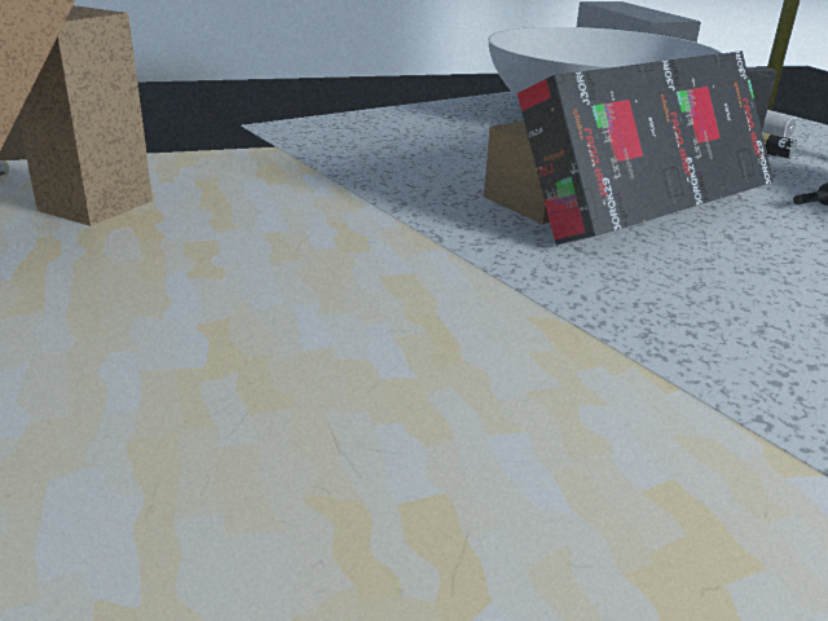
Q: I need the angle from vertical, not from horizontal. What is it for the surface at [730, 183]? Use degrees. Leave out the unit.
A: 30
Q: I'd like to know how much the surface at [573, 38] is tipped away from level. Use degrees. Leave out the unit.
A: 73
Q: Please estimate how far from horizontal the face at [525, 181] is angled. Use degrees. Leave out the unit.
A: 90
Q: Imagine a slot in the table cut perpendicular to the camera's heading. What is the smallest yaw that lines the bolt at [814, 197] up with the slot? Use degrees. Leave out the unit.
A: 27
